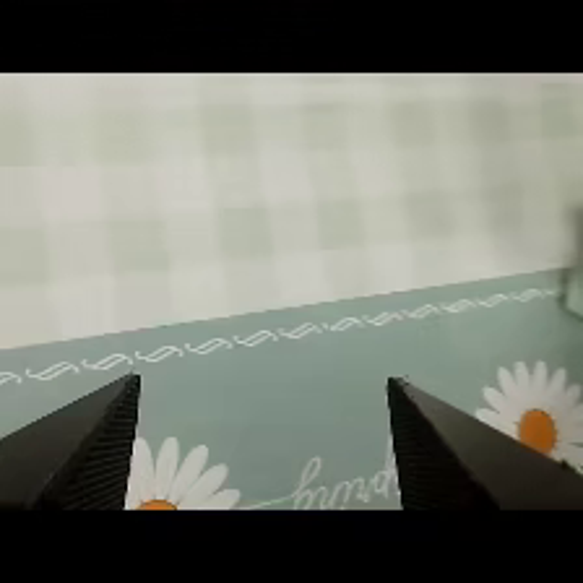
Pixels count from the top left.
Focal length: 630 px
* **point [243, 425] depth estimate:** 42.7 centimetres
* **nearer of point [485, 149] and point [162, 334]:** point [162, 334]
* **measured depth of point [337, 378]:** 45.4 centimetres
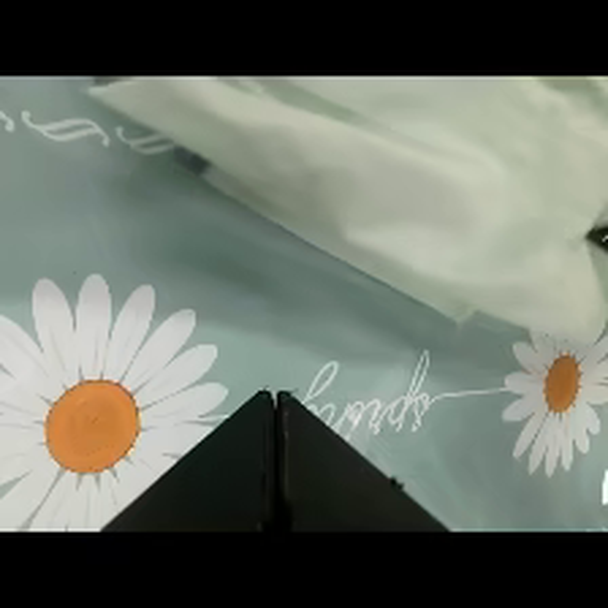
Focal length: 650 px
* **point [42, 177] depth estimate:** 24.0 centimetres
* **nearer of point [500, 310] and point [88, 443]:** point [88, 443]
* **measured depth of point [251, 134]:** 28.5 centimetres
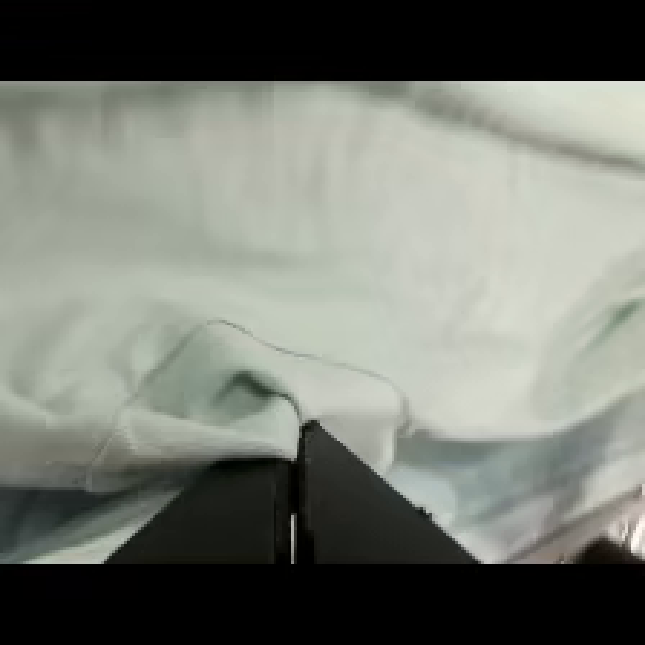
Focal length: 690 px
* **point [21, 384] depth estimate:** 19.9 centimetres
